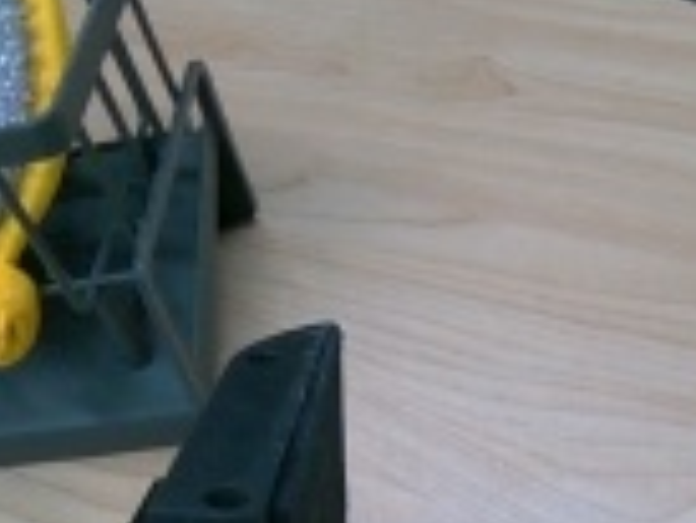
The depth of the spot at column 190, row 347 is 29 centimeters.
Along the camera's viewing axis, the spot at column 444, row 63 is 40 centimeters out.
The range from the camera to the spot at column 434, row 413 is 28 centimeters.
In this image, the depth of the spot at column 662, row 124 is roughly 35 centimeters.
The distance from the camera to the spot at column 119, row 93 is 44 centimeters.
